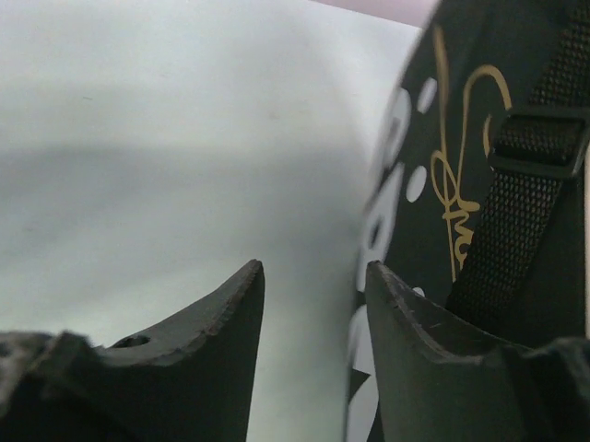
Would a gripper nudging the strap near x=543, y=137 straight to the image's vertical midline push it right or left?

left

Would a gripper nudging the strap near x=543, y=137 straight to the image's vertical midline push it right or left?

left

